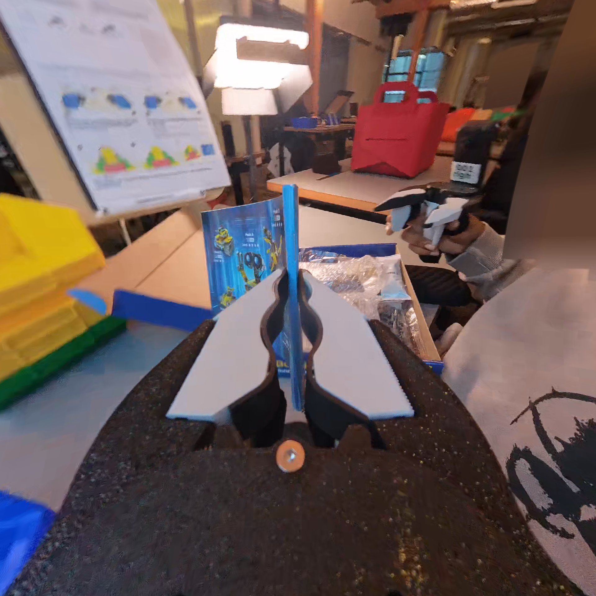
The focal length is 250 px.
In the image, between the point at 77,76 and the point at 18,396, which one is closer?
the point at 18,396

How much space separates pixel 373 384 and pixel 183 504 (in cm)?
5.2

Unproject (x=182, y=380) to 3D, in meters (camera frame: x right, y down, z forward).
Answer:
(-0.034, 0.024, 0.072)

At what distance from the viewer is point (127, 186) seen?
0.493m

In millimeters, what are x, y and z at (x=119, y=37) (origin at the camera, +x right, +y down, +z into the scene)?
(-351, -512, 491)

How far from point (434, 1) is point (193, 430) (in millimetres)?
7944

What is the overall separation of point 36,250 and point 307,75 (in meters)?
0.736

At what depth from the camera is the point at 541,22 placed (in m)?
4.399

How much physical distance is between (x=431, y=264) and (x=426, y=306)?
7.32 inches

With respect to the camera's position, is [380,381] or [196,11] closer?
[380,381]

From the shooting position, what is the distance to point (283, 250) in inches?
6.40

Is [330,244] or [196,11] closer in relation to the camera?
[330,244]

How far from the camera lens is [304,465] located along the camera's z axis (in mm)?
52

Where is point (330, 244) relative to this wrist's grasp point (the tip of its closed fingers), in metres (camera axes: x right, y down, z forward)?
(0.095, -0.143, 0.580)

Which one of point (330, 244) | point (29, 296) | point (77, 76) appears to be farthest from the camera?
point (330, 244)

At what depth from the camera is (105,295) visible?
0.318 metres

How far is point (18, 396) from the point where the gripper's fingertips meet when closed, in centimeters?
45.3

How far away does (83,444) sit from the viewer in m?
0.302

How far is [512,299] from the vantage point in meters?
0.316

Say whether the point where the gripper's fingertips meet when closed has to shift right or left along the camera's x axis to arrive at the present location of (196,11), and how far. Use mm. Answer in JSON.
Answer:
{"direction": "left", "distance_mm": 1416}

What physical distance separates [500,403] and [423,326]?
138 millimetres

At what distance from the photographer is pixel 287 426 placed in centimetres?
30.3

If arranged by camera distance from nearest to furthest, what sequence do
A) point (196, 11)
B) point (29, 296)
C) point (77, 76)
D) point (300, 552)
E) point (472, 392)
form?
point (300, 552) → point (472, 392) → point (29, 296) → point (77, 76) → point (196, 11)

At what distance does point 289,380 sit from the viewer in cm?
34.3

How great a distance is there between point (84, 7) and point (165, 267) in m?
0.519

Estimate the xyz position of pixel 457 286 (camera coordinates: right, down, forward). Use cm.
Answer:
(33.4, -2.3, 52.3)

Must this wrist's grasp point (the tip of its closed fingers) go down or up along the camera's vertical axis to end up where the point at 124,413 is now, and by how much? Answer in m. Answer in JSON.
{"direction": "down", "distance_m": 0.044}
